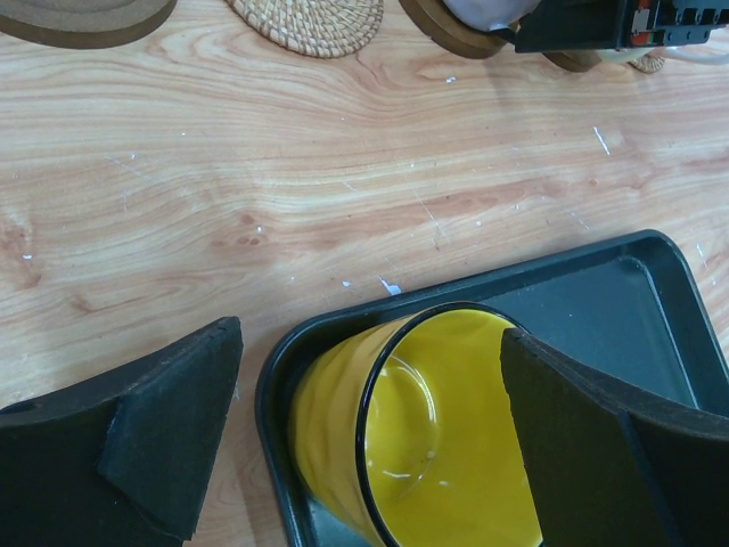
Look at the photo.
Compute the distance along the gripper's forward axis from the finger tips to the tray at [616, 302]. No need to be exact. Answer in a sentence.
Ignoring sideways offset, the tray at [616, 302] is ahead of the fingertips along the tool axis by 0.12 m.
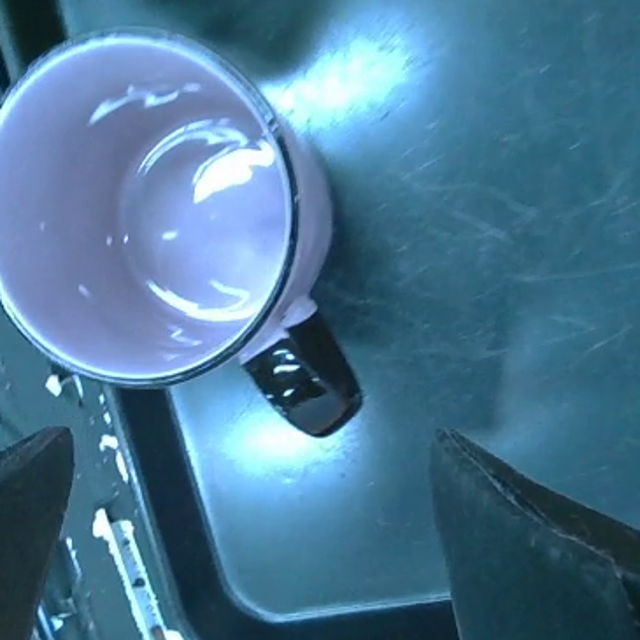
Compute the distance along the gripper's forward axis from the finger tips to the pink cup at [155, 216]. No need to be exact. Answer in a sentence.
Ignoring sideways offset, the pink cup at [155, 216] is ahead of the fingertips along the tool axis by 0.12 m.
